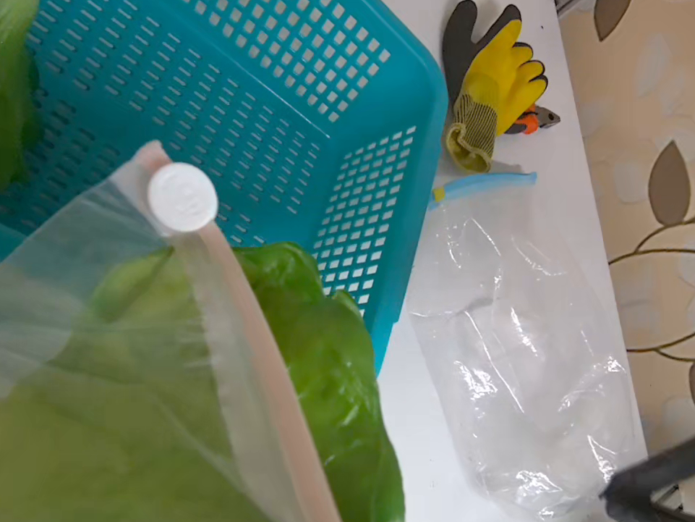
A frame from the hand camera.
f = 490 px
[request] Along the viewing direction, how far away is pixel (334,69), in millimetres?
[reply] Its depth is about 410 millimetres.
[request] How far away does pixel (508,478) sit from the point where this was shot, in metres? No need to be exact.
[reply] 0.46 metres or so.
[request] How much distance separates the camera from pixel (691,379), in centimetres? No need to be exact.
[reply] 64 centimetres.
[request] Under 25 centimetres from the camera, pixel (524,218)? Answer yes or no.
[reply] no
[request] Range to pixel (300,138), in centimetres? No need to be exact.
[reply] Somewhere near 43 centimetres.
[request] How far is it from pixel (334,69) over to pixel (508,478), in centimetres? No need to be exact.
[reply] About 39 centimetres, straight-line.
